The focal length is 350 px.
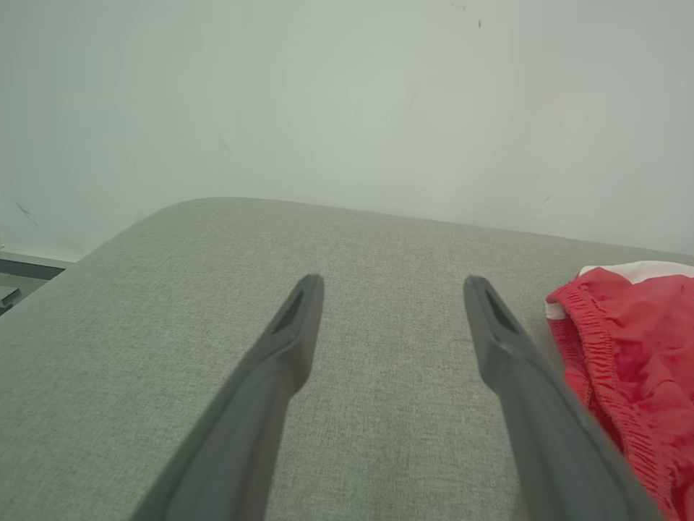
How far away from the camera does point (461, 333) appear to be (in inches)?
10.23

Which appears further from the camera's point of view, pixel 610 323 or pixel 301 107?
pixel 301 107

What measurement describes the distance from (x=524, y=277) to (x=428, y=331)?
0.138m

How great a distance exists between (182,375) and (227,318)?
0.185ft

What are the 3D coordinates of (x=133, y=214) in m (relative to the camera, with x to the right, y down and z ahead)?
(-0.428, -0.092, 0.739)

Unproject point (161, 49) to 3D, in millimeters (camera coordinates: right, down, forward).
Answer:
(-297, -339, 588)

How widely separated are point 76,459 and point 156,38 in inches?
24.61

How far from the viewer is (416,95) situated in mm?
559

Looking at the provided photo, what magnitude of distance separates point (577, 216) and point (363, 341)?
1.838 ft

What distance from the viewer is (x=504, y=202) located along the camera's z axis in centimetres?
61.5

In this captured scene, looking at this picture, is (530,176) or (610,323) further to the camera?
(530,176)

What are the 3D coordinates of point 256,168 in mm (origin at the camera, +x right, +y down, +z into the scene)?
(-163, -166, 657)

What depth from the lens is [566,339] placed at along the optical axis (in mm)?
243

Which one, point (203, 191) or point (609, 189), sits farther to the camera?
point (203, 191)

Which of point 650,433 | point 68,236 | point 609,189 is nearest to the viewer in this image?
point 650,433

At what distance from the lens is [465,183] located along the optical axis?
61.2 centimetres

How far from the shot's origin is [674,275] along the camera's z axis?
1.024 ft

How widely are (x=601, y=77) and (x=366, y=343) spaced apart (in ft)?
1.869

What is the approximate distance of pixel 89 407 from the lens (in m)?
0.211

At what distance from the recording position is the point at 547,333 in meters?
0.261

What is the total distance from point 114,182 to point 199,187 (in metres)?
0.175

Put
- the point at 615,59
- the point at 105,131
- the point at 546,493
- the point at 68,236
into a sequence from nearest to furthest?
1. the point at 546,493
2. the point at 615,59
3. the point at 105,131
4. the point at 68,236

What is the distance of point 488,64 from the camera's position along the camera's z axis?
52.3cm
